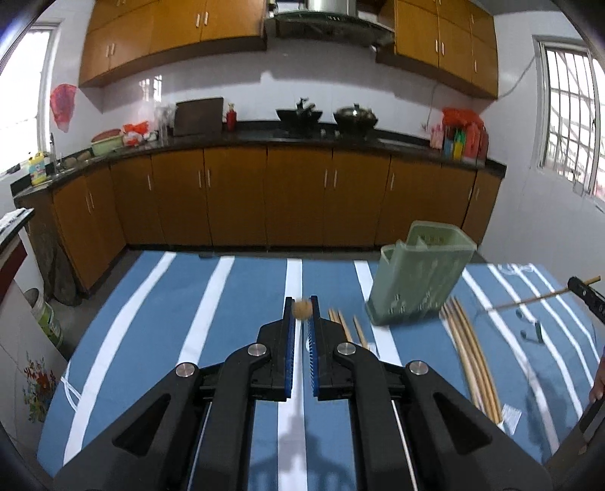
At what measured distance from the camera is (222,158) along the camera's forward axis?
48.47 inches

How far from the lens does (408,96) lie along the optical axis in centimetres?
156.3

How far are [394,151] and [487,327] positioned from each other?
1248mm

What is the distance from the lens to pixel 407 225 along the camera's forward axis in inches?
61.82

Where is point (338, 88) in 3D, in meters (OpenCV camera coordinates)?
(0.293, -1.238, 1.527)

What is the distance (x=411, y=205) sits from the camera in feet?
4.869

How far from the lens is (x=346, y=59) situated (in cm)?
139.9

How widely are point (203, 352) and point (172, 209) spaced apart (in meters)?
1.364

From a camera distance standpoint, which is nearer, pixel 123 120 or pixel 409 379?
pixel 409 379

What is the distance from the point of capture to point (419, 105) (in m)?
1.601

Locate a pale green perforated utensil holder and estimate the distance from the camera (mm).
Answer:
[420, 280], 276 mm

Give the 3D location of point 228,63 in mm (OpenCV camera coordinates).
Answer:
(-567, -1421, 1344)

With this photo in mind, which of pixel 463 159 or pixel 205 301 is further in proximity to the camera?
pixel 463 159

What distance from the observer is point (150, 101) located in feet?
4.564

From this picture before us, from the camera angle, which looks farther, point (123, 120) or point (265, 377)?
point (123, 120)

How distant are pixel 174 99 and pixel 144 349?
1974 millimetres

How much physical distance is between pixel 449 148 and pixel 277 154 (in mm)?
1525

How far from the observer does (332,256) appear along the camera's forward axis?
1.600 metres
